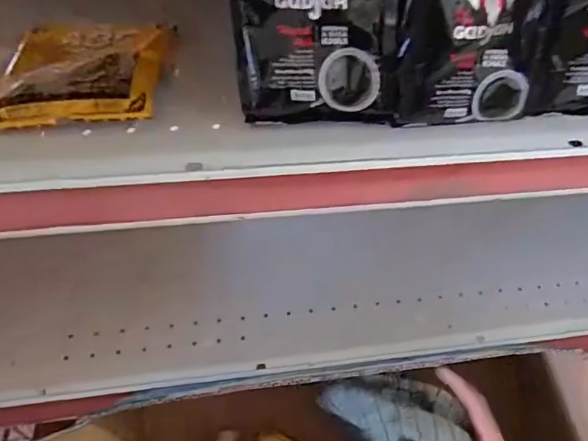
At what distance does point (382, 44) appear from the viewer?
0.972ft

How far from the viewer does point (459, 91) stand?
11.68 inches

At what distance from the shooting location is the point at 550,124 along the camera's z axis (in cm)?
52.3

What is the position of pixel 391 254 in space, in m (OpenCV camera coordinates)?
(0.118, 0.040, 0.572)

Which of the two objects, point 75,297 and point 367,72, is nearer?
point 367,72

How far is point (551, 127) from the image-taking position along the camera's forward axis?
521 mm

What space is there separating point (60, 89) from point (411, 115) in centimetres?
20.9

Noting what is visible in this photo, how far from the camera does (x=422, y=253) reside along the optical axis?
22.41 inches

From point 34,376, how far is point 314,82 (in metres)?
0.414

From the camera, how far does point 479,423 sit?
0.357 m

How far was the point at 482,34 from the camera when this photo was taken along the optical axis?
27.5 centimetres

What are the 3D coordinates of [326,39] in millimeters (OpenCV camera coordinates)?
(22, -103, 296)

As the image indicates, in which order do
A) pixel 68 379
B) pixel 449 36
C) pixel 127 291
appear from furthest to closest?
1. pixel 127 291
2. pixel 68 379
3. pixel 449 36

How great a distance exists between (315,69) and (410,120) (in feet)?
0.214

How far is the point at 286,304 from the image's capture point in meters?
0.563

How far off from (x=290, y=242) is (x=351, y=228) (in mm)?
72

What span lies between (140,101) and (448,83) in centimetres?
18.4

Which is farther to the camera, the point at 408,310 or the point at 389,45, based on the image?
the point at 408,310

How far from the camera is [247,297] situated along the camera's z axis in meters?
0.570

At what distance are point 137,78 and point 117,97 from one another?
0.064 ft

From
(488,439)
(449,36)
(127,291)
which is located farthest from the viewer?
(127,291)

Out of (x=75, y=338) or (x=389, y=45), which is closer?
(x=389, y=45)

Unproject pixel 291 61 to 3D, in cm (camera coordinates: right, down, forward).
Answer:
(0.2, -9.0, 30.0)
